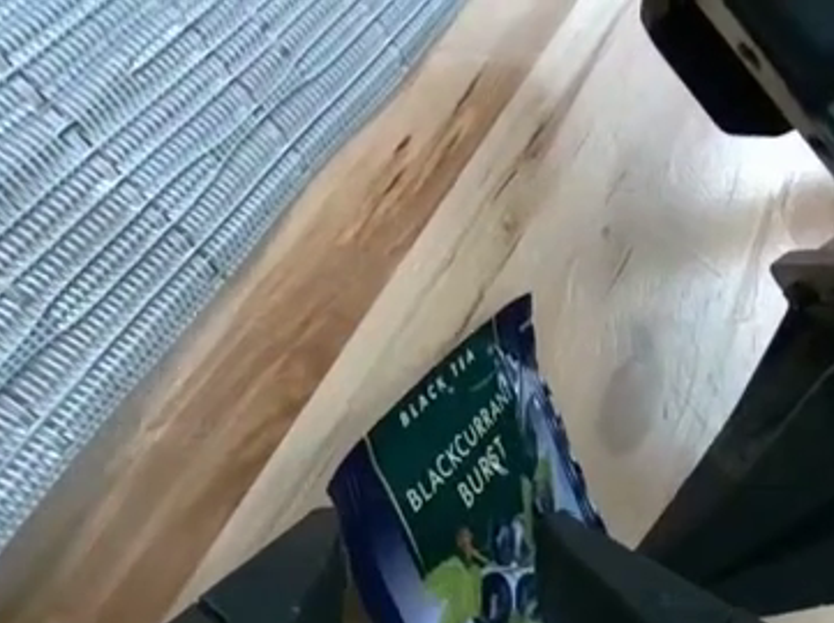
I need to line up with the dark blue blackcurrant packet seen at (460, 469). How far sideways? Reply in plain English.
The off-center distance of the dark blue blackcurrant packet seen at (460, 469) from the gripper centerline is 0.2 cm to the right.
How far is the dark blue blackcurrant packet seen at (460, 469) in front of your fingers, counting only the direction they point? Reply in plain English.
Along the tool axis, the dark blue blackcurrant packet seen at (460, 469) sits beyond the tool tip by 1.6 cm.
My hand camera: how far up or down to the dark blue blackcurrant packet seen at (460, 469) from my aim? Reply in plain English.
To bring the jaws onto the dark blue blackcurrant packet seen at (460, 469) vertically in the wrist view, the gripper should travel 0.6 cm up.
